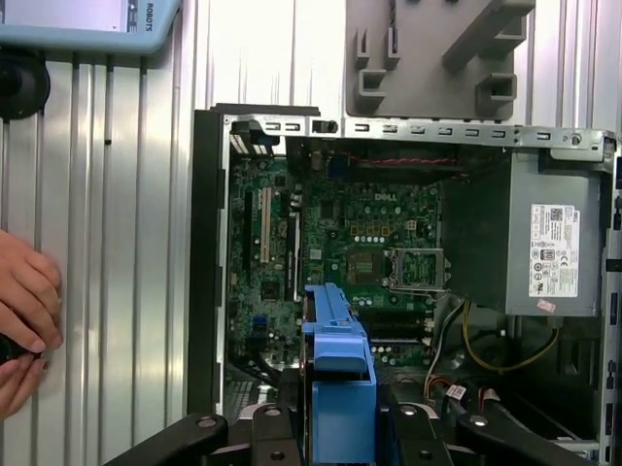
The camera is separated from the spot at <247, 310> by 0.451 m.
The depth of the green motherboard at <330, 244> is 0.455 m.
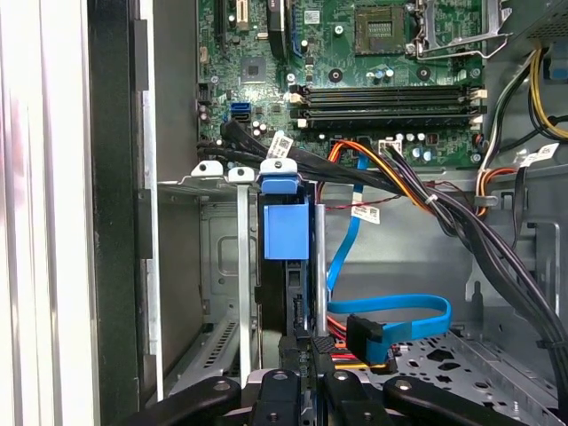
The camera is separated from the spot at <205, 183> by 0.181 m.
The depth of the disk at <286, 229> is 0.168 m.
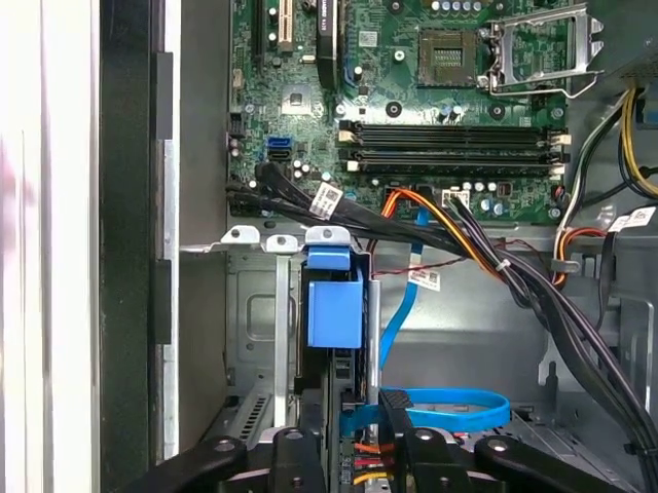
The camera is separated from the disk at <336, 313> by 0.161 m.
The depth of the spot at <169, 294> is 0.151 m.
